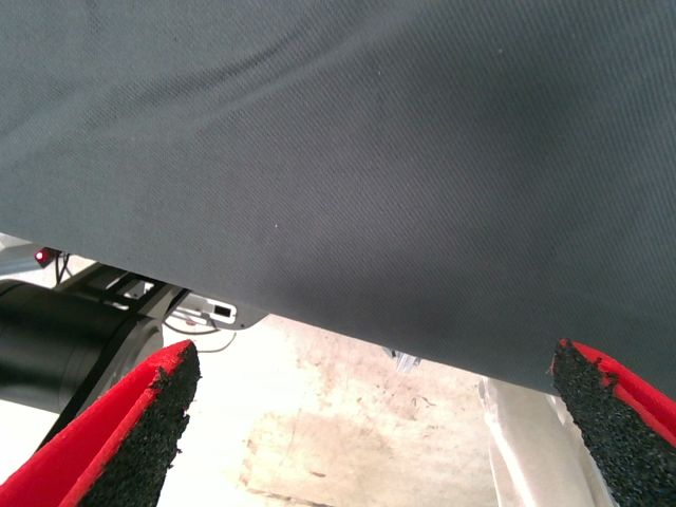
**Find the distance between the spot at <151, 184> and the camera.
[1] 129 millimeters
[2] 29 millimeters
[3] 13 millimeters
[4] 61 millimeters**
[1] 129 millimeters

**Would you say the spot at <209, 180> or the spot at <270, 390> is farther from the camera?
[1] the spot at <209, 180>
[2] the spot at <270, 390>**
[2] the spot at <270, 390>

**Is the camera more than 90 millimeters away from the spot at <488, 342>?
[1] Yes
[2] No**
[1] Yes

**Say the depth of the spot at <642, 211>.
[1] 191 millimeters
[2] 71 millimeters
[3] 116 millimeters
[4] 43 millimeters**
[3] 116 millimeters

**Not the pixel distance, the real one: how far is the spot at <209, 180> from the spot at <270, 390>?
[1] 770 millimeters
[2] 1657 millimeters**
[2] 1657 millimeters

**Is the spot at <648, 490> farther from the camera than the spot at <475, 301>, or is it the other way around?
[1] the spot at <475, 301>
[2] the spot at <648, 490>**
[1] the spot at <475, 301>

